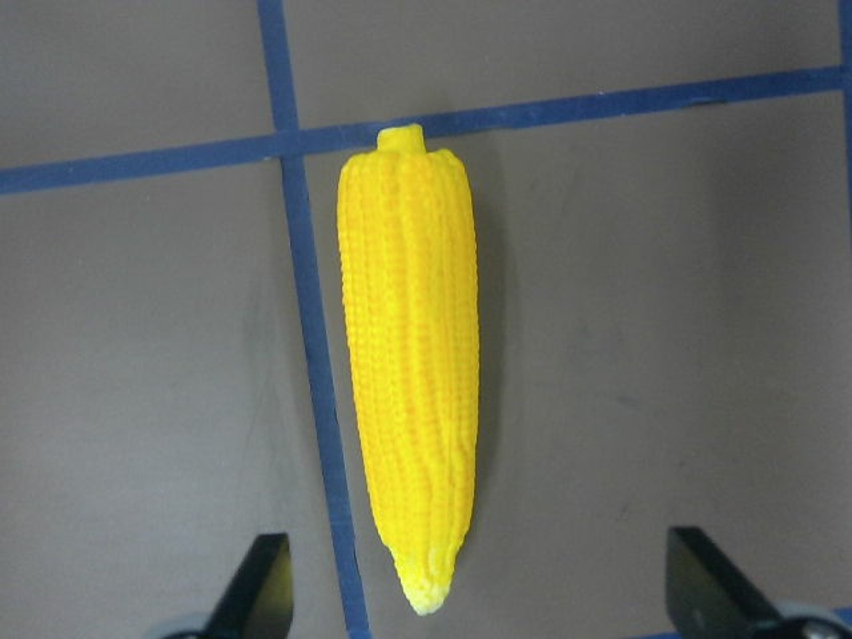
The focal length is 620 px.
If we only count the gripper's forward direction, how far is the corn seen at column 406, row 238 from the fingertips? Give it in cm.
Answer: Still 5.6 cm.
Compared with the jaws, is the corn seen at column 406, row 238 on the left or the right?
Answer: For the corn seen at column 406, row 238, it's left.
